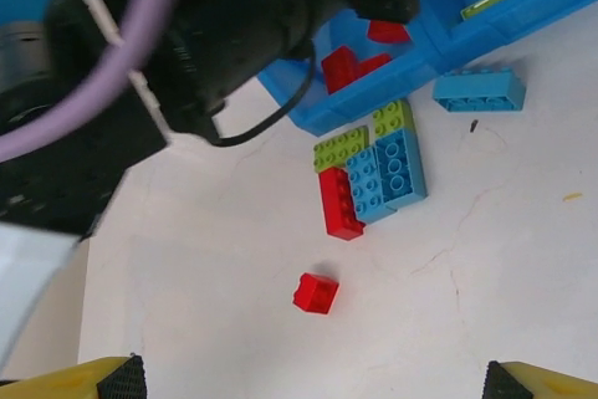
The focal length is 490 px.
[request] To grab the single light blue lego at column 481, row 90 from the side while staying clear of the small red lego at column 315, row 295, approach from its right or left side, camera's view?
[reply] right
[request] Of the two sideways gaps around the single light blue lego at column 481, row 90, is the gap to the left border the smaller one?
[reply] no
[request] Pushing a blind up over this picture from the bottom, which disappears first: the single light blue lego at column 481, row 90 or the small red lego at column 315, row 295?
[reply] the small red lego
